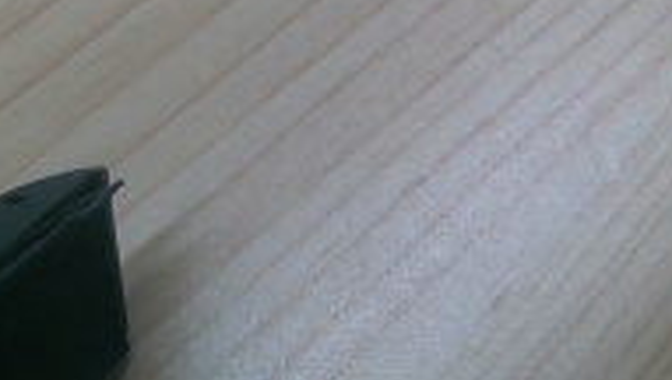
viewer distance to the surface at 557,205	10.4 cm
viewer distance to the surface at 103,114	11.6 cm
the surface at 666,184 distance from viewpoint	10.3 cm
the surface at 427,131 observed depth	11.0 cm
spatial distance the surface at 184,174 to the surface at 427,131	3.5 cm
